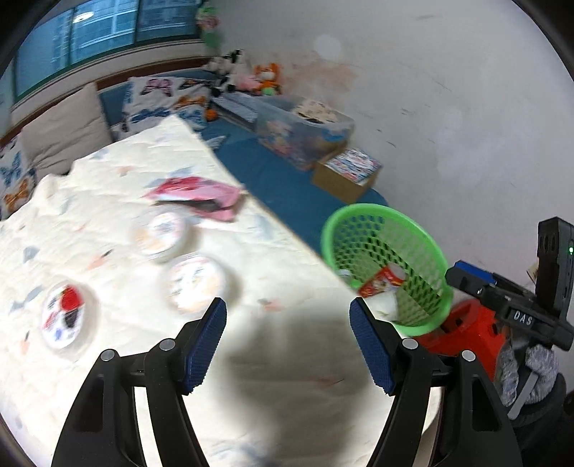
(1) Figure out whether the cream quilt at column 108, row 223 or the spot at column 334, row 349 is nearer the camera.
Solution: The spot at column 334, row 349
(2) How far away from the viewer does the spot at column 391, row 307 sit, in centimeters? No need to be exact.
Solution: 39 centimeters
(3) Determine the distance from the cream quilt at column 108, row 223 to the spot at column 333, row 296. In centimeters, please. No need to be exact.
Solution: 32 centimeters
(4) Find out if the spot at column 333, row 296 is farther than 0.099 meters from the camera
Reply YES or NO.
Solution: YES
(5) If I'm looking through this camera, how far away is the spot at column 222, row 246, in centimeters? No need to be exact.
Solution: 25 centimeters
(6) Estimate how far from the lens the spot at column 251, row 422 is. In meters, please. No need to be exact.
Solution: 0.14 meters
